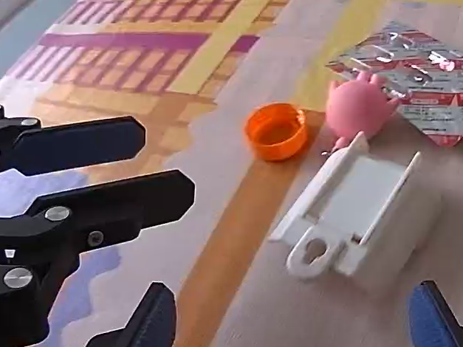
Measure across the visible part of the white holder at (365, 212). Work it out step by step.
True size ~ 4.8 cm
Edges: (310, 181), (411, 254)
Size in the image = sqrt((411 - 310)**2 + (254 - 181)**2) = 125 px
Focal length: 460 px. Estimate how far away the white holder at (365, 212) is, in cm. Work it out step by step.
Distance from the camera = focal length * true size / size in the image = 460 * 4.8 / 125 = 17.7 cm
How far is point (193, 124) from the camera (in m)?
0.253
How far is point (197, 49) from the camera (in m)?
0.302
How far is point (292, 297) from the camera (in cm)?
17.6
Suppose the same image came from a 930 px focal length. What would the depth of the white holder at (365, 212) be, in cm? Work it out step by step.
Distance from the camera = focal length * true size / size in the image = 930 * 4.8 / 125 = 35.7 cm
